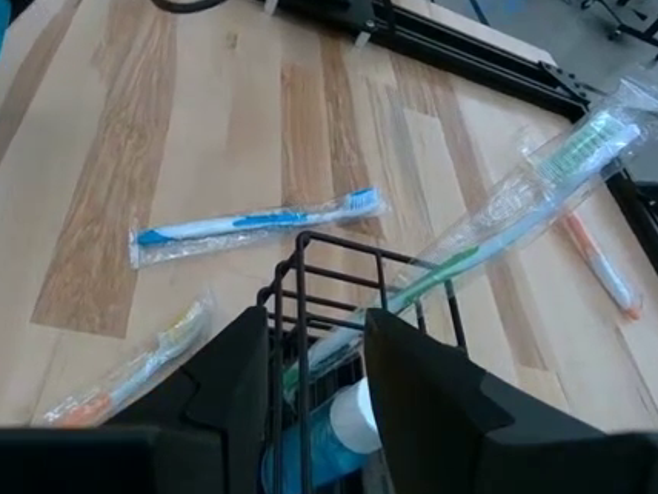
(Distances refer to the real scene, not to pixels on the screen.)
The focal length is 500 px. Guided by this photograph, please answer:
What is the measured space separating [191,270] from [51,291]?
0.08 m

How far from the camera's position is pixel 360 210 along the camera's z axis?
1.229 feet

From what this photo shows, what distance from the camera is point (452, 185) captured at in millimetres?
467

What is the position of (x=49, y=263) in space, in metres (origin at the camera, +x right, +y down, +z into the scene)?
(-0.148, 0.009, 0.249)

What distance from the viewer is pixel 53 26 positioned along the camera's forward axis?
0.35 m

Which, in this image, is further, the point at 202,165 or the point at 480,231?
the point at 202,165

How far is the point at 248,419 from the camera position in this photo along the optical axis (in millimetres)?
75

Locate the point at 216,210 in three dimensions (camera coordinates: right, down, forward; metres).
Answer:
(-0.075, -0.024, 0.323)

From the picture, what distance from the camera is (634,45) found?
14.868ft

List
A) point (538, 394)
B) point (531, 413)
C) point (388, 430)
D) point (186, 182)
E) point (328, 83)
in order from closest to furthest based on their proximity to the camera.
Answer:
point (531, 413), point (388, 430), point (186, 182), point (538, 394), point (328, 83)

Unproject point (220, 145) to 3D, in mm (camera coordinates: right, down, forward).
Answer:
(-80, -75, 361)

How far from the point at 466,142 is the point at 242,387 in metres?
0.50

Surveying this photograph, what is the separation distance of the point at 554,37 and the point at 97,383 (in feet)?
13.92

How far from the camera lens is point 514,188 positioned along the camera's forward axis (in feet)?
0.66

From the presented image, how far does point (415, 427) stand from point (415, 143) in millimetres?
427

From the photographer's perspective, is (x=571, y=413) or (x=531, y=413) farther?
(x=571, y=413)

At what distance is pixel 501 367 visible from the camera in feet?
1.18

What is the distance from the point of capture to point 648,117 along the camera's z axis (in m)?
0.18

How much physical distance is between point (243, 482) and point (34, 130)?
298mm

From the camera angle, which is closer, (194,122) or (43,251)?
(43,251)

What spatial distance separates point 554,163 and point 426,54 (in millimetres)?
437

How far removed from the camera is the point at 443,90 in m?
0.57

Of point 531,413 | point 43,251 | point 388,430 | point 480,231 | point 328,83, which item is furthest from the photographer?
point 328,83
